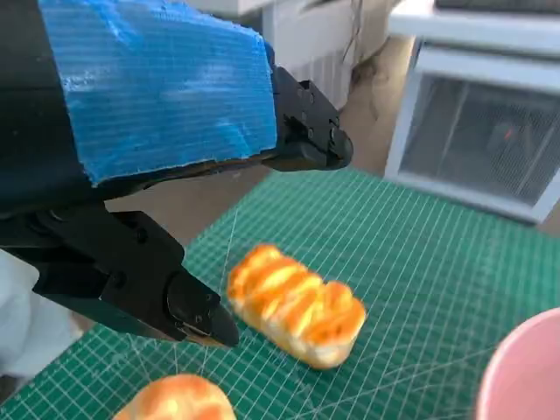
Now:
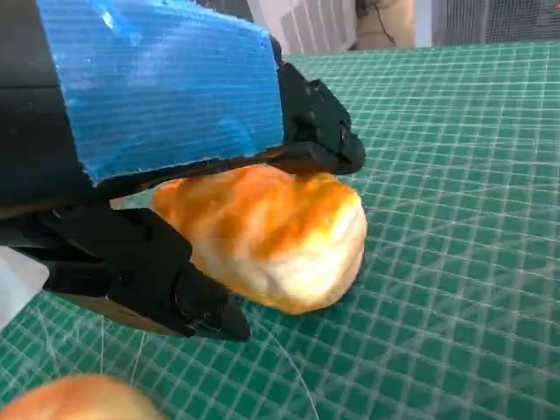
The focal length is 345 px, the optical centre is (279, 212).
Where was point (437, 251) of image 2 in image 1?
[393, 340]
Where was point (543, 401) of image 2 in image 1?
out of view
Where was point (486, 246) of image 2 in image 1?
[420, 343]
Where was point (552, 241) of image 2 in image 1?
[452, 348]
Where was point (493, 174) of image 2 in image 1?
[431, 299]
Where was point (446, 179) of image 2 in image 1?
[405, 295]
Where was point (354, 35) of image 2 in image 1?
[345, 101]
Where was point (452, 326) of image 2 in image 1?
[395, 385]
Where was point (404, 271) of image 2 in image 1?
[374, 348]
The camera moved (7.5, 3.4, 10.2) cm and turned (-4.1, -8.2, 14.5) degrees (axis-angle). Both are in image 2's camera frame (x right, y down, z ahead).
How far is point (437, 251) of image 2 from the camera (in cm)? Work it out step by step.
Same point in image 1: (393, 340)
Lens distortion: small
Without the rotation = (393, 340) rotated by (4.1, 8.2, -14.5) degrees = (475, 280)
Disparity in x = 475 - 437 = 38 px
Pixels from centre = 475 - 279 = 196 px
Depth = (focal length × move right - pixels from centre × move ahead) / disparity = (345 × 7.5 - 196 × 10.2) / 38 = (2587.5 - 1999.2) / 38 = 588.3 / 38 = 15.5 cm
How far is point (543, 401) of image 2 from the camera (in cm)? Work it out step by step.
Same point in image 1: out of view, so can't triangulate
Depth ≈ 10.7 cm
